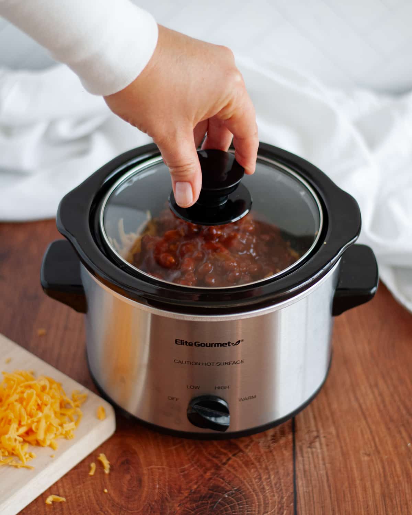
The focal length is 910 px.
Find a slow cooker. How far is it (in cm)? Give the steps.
Pixel: (208, 287)
Opposite edges: (41, 282), (376, 287)
Size in the image = √((376 - 41)² + (287 - 282)²) = 335 px
Physical size ≈ 23.3 cm
Distance from the camera = focal length × physical size / size in the image = 910 × 23.3 / 335 = 63.3 cm
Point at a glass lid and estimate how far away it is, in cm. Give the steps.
Pixel: (213, 244)
Opposite edges: (101, 227), (321, 226)
Size in the image = √((321 - 101)² + (227 - 226)²) = 220 px
Physical size ≈ 15.5 cm
Distance from the camera = focal length × physical size / size in the image = 910 × 15.5 / 220 = 64.1 cm
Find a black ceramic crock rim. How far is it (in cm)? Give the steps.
Pixel: (209, 299)
Opposite edges: (58, 229), (351, 243)
Size in the image = √((351 - 58)² + (243 - 229)²) = 293 px
Physical size ≈ 19.6 cm
Distance from the camera = focal length × physical size / size in the image = 910 × 19.6 / 293 = 60.9 cm
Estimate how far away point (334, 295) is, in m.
0.65
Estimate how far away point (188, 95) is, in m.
0.55
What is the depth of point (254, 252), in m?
0.63
